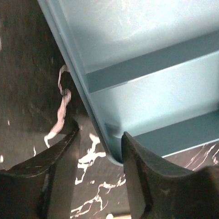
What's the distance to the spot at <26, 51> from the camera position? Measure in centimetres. 10.3 cm
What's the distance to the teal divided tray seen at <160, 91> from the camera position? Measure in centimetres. 14.3 cm
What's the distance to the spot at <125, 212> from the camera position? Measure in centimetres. 26.8 cm
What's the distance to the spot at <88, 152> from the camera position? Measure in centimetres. 16.8 cm
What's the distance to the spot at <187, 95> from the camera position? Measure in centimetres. 15.0 cm
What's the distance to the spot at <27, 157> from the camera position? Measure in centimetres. 15.7 cm
